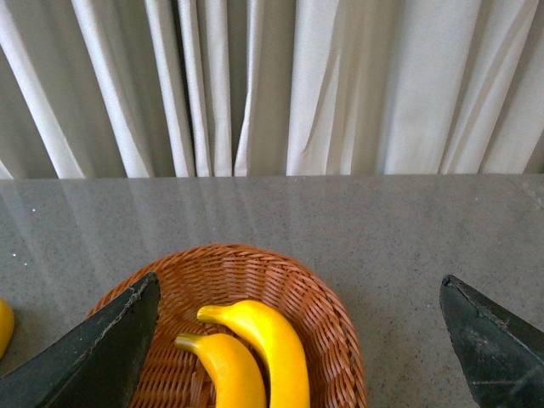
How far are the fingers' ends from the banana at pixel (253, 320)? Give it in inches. 8.9 inches.
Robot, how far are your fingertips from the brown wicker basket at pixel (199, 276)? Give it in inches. 11.3 inches.
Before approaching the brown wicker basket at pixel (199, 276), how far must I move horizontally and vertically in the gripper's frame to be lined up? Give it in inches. Left 3.5 inches / down 7.1 inches.
